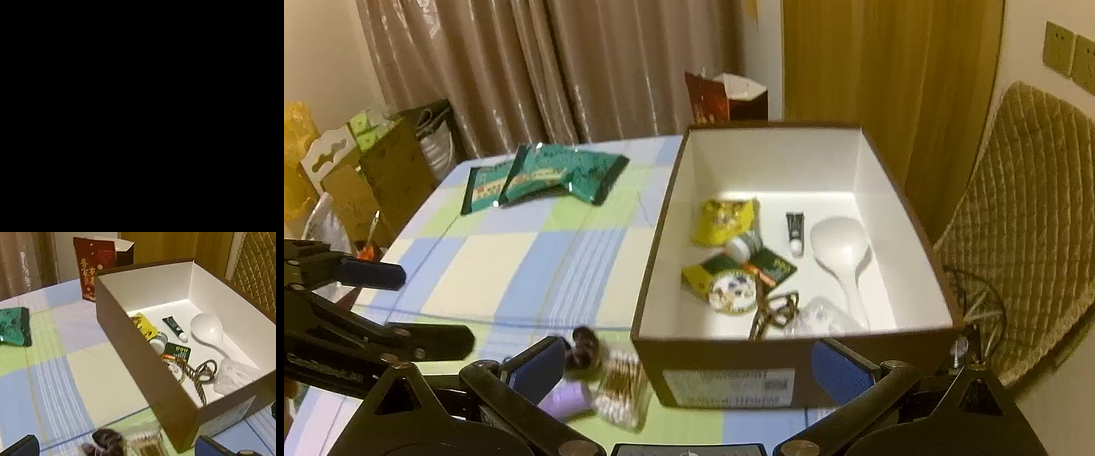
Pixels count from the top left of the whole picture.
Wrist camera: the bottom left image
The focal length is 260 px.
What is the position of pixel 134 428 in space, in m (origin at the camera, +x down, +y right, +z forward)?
(0.126, -0.004, 0.365)

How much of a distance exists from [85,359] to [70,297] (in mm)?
234

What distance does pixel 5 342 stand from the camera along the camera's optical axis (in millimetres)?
493

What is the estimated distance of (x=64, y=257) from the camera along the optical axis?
1277mm

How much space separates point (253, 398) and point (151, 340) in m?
0.213

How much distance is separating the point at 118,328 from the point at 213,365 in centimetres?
19.4

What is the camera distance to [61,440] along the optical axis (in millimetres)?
341

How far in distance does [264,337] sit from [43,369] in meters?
0.413

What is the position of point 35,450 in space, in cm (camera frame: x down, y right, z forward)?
(5.3, -5.2, 11.3)

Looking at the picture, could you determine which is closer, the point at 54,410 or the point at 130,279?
the point at 54,410

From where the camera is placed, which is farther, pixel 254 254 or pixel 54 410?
pixel 254 254

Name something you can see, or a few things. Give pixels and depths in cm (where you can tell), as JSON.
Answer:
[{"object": "brown cardboard box", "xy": [143, 360], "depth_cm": 36.6}, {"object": "white spoon", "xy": [208, 328], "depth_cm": 51.6}, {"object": "red paper bag", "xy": [100, 261], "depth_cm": 51.6}, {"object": "dark hair tie", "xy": [104, 449]}]

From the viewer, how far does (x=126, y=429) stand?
36.3 cm

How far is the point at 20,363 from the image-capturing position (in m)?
0.451

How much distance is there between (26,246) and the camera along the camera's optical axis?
128.2 cm

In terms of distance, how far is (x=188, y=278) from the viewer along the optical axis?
0.594m

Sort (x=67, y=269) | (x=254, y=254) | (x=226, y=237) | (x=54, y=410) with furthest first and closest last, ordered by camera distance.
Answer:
(x=67, y=269) > (x=226, y=237) > (x=254, y=254) > (x=54, y=410)

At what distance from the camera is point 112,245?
0.483 meters
